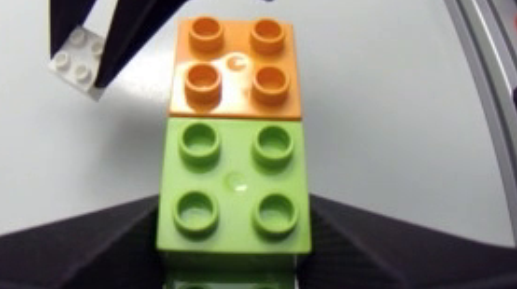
**Question:** If the picture were flipped upside down, would the green brick at pixel [234, 213] be below the orange brick at pixel [234, 56]? Answer in JSON.
**Answer:** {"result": "no"}

**Question:** Which of the orange brick at pixel [234, 56] or the green brick at pixel [234, 213] survives longer if the picture is cropped upward from its bottom? Answer in JSON.
**Answer:** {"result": "the orange brick"}

